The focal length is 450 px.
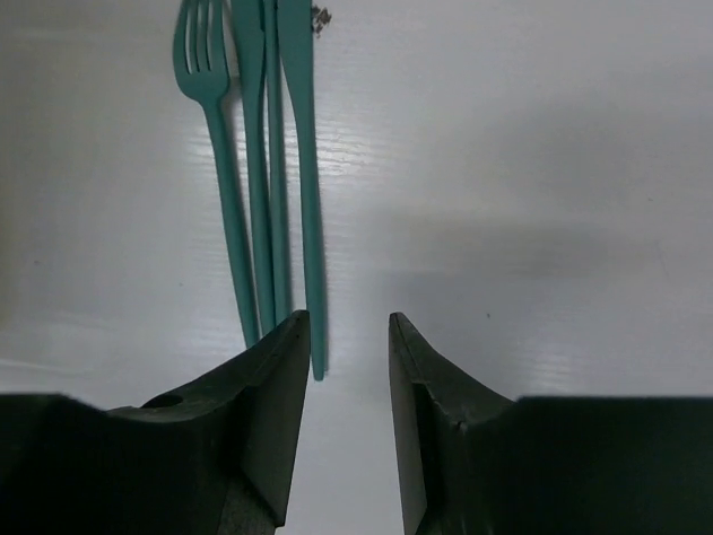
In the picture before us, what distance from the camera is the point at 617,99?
17.7 cm

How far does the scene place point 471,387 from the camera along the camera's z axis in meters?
0.08

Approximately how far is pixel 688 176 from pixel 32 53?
0.965ft

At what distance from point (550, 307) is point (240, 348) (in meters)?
0.15

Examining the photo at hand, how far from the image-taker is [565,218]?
190mm

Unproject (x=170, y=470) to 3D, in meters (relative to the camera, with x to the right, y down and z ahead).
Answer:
(-0.022, 0.024, 0.052)

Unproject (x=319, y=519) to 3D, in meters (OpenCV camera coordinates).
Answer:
(-0.020, 0.138, 0.242)

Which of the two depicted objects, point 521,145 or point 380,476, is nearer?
point 521,145

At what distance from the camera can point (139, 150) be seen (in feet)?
0.68

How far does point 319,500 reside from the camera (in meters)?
0.24

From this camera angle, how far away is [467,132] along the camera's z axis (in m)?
0.19

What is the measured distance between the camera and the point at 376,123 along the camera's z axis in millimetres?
191

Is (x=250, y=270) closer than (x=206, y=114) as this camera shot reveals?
No

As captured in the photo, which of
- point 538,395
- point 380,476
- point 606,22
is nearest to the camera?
point 606,22

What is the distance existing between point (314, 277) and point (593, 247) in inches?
4.92

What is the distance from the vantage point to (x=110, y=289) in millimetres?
227

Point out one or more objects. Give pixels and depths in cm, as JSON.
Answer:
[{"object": "teal forks", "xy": [260, 167], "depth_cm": 20.1}, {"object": "white table", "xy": [536, 167], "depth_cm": 18.7}]
